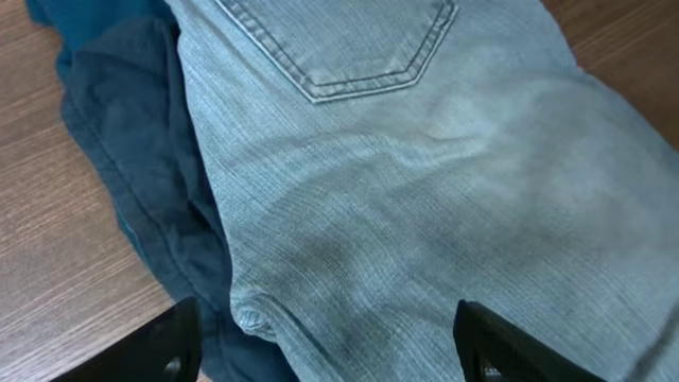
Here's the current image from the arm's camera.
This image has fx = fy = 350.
So how far away from us is the spot at pixel x=104, y=72 in this picture?
Options: 3cm | 19cm | 10cm | 5cm
19cm
distance from camera to the spot at pixel x=401, y=327?
Options: 23cm | 14cm
14cm
How far into the scene is the spot at pixel x=367, y=31, counting from the camera?
Options: 4cm | 9cm | 20cm | 2cm
20cm
How far away from the viewer does the spot at pixel x=288, y=168 sit?
Options: 12cm | 17cm
17cm
